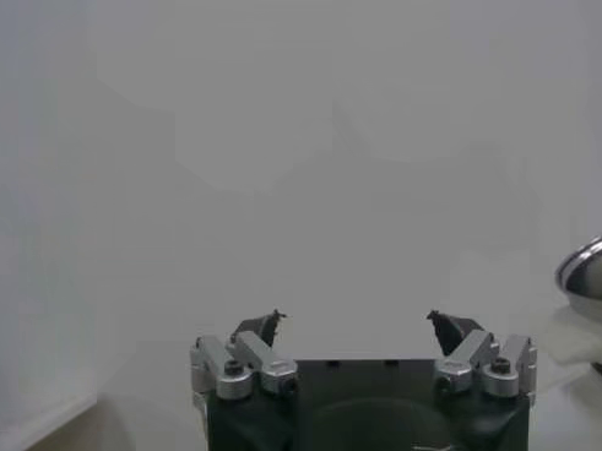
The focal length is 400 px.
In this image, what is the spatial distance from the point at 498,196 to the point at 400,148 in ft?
0.483

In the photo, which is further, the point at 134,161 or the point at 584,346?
the point at 134,161

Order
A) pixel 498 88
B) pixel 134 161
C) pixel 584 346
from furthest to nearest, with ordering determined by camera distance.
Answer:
pixel 134 161, pixel 498 88, pixel 584 346

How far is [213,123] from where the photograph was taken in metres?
0.577

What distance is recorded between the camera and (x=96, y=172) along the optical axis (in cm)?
61.0

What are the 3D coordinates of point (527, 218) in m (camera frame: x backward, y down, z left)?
(-0.519, -0.009, -0.306)

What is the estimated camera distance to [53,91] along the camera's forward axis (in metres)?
0.616

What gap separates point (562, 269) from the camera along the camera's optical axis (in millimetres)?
349

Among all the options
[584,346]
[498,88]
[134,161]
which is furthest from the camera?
[134,161]

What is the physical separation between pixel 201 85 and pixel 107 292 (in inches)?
13.07

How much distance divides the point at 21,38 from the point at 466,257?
0.712 m

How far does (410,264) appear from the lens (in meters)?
0.544

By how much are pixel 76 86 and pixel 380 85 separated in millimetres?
438

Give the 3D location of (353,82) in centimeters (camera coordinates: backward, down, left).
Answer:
(-54.5, -19.4, -7.3)

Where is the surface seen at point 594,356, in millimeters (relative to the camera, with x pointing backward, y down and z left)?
(-258, 89, -201)

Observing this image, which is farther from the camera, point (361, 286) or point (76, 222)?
point (76, 222)

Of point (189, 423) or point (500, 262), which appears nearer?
point (500, 262)

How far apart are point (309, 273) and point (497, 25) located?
424 mm

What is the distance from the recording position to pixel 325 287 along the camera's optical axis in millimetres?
563

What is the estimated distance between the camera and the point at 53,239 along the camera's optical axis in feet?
2.062

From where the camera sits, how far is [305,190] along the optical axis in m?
0.561

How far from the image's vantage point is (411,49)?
532 millimetres

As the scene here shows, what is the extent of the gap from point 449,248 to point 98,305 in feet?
1.694
